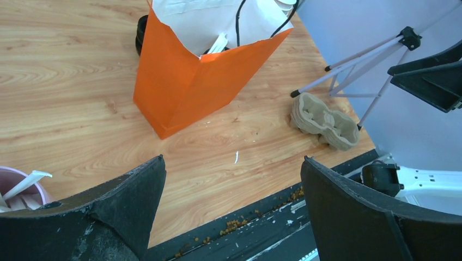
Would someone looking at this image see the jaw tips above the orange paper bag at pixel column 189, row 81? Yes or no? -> No
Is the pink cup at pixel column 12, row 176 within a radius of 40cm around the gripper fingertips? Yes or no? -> Yes
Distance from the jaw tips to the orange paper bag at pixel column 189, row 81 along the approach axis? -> 0.174m
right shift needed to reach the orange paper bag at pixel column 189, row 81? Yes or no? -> No
